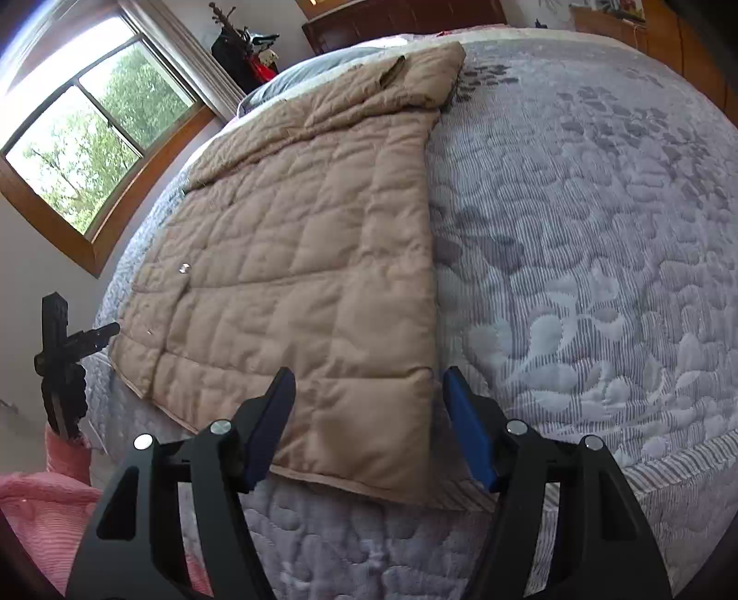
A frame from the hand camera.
Q1. Depth of the spot at x=591, y=216 from the viewer?
A1. about 13.6 centimeters

Q2. I'd like the distance from the camera to the spot at x=502, y=233.
A2. about 15.2 centimeters

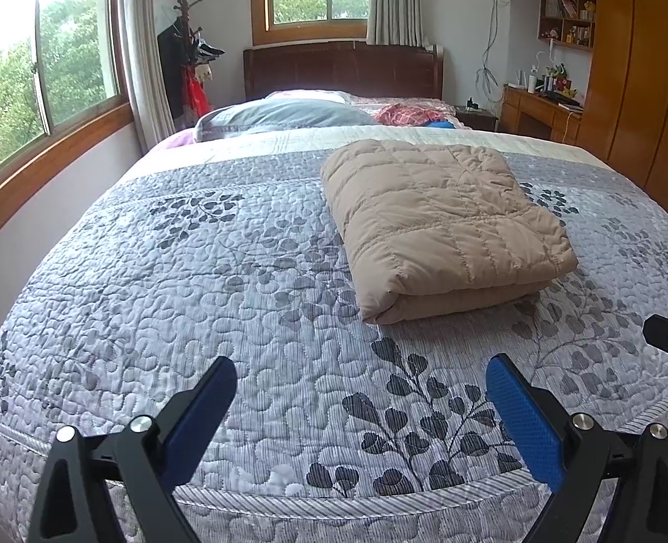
Q3. Depth of the spot at x=137, y=318 from the viewer?
A3. about 30.9 centimeters

Q4. I'd like the distance from the camera to the spot at x=442, y=266.
A4. about 24.9 centimeters

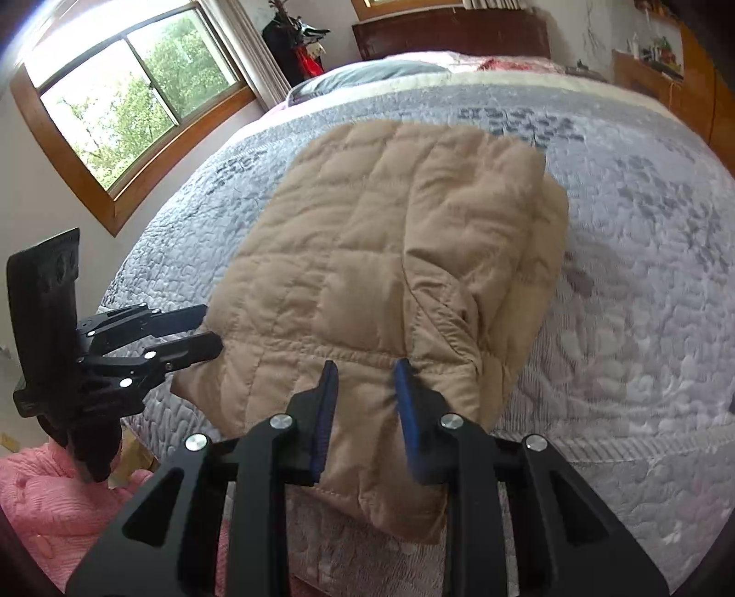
Q5. Depth of the spot at x=312, y=250 from the viewer?
A5. about 17.0 centimeters

Q6. I'd like the distance from the camera to the spot at x=473, y=460.
A6. about 6.1 centimeters

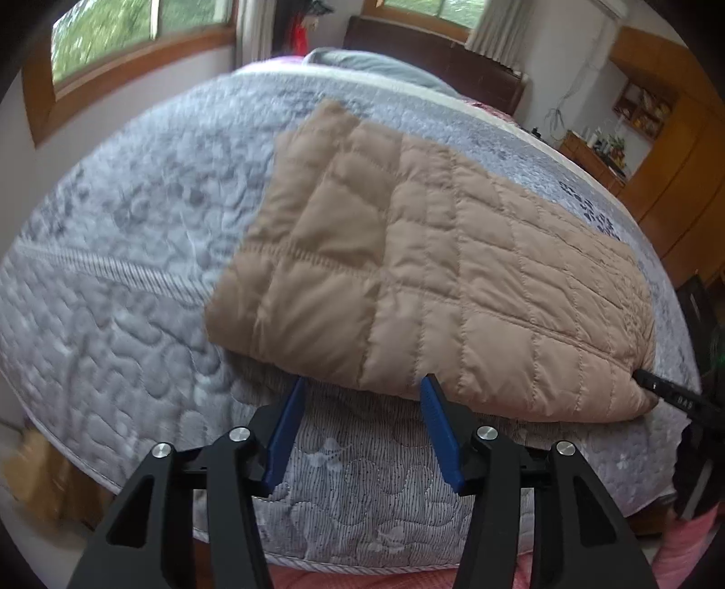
Q7. Depth of the spot at x=476, y=262 from the viewer?
A7. about 17.3 centimeters

Q8. I'd like the distance from the camera to the spot at x=573, y=290.
A8. about 18.5 centimeters

